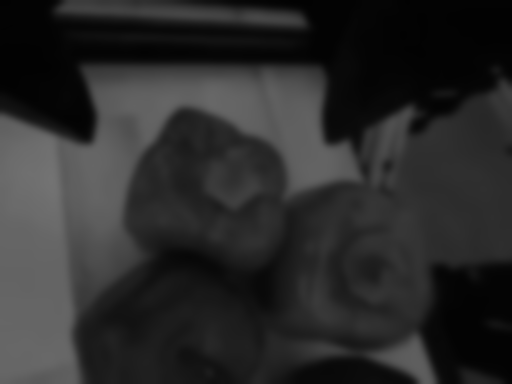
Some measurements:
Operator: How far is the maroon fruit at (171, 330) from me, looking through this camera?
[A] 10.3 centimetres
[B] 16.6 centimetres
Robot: A
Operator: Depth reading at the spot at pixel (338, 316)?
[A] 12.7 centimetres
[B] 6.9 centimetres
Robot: A
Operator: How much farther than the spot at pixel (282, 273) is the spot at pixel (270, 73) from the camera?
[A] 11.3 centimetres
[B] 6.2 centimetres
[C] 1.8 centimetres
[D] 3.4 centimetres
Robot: A
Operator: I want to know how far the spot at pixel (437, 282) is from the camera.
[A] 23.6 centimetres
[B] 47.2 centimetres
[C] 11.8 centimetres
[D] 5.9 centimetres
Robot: A
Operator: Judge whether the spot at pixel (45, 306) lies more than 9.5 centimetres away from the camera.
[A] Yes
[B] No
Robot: A
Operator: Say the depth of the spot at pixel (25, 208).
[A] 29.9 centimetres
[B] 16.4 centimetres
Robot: B
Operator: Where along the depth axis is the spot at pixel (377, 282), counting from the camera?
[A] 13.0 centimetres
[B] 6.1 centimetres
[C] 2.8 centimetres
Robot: A
